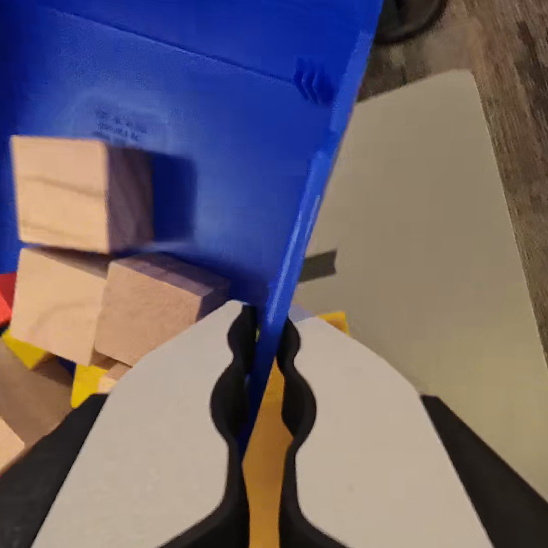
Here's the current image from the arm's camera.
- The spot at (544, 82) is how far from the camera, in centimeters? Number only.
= 127.2
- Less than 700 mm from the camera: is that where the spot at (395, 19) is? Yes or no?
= No.
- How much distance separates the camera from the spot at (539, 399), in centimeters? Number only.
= 30.2
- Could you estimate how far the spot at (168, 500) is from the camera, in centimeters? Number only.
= 6.9
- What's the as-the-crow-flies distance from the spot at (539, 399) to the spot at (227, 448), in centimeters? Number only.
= 28.8
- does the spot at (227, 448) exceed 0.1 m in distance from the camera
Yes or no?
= No.
